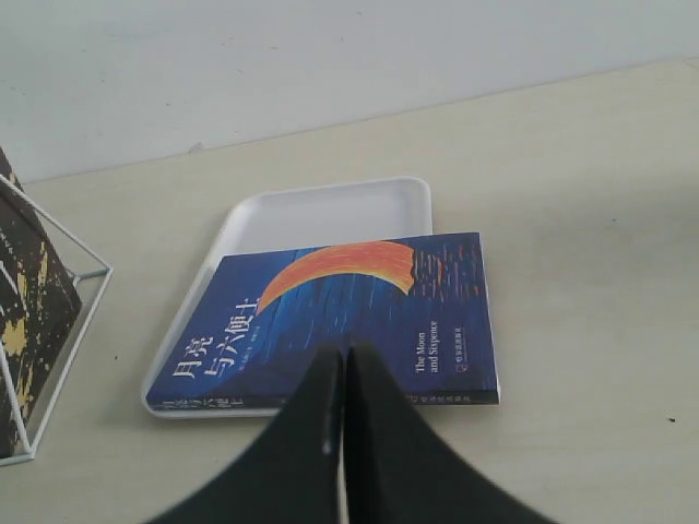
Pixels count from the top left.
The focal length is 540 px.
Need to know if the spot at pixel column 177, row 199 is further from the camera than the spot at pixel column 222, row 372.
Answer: Yes.
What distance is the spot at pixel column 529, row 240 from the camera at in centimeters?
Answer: 42.5 cm.
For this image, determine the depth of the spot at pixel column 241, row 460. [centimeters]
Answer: 7.3 cm.
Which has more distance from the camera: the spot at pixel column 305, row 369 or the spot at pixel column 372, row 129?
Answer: The spot at pixel column 372, row 129.
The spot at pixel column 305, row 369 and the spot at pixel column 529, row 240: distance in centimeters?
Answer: 20.8 cm.
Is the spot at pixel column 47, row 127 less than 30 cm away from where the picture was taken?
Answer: No.
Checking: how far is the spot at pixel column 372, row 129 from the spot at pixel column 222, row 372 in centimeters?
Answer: 39.0 cm.
